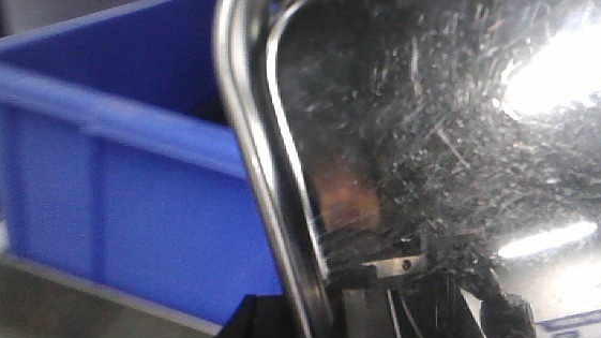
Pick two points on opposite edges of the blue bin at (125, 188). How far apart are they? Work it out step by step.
Physical span ≈ 25.3 cm
Edge pixels: (89, 16), (150, 302)
Span in the image = √((150 - 89)² + (302 - 16)²) = 292 px
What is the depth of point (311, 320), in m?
0.106
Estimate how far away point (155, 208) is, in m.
0.350
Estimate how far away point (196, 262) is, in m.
0.371
